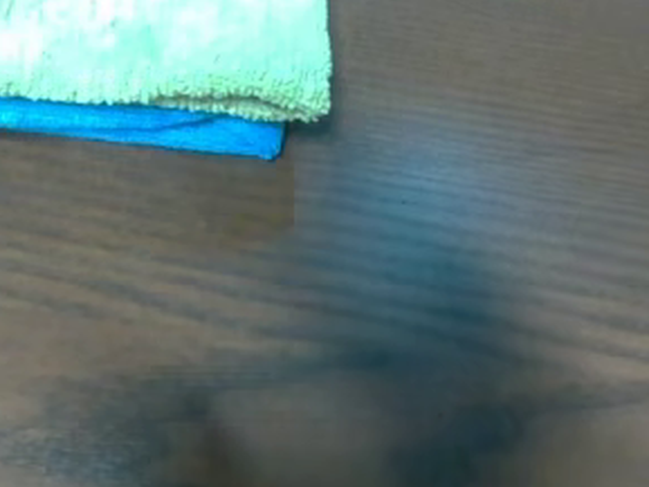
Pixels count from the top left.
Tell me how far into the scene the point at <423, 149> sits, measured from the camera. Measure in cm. 25.6 centimeters
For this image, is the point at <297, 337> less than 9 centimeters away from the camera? No
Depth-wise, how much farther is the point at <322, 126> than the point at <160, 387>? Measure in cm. 4.8 centimeters
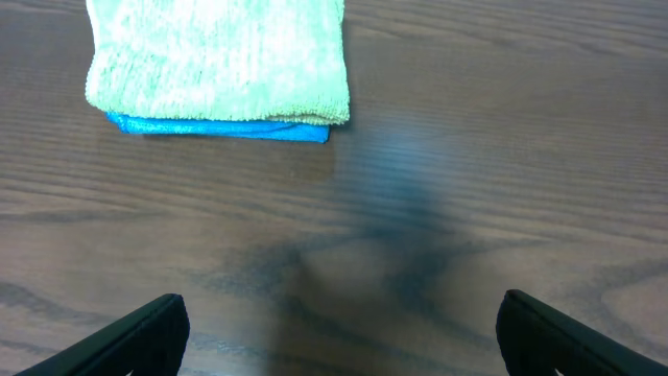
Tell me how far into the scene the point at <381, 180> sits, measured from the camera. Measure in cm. 23.6 centimeters
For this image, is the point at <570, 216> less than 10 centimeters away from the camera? No
